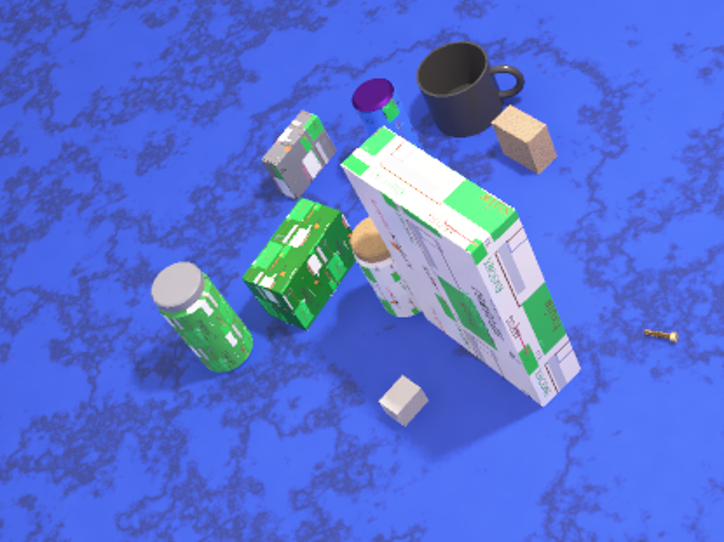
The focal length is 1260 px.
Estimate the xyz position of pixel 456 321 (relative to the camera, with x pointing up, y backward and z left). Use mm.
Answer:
(-54, -1337, -100)

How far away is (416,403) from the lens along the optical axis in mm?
1359

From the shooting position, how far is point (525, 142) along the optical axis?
146.2cm

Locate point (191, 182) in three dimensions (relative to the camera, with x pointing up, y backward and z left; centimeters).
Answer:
(12.0, -171.1, 23.0)

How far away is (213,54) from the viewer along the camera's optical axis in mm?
1853

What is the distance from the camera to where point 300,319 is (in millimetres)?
1473

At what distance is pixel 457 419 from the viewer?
4.415 feet

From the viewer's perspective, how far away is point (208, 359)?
1470 mm

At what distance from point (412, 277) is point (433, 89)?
14.09 inches

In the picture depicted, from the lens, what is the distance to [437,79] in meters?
1.608

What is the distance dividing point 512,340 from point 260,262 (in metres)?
0.371

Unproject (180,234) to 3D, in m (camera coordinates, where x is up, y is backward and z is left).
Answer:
(0.048, -1.659, 0.237)

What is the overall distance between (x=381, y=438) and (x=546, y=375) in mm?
199

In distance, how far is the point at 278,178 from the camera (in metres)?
1.598

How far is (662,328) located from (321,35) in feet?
2.353

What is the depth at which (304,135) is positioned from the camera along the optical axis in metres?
1.589

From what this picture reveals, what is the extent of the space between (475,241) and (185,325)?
1.406ft

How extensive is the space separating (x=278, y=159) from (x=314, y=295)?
0.197 metres
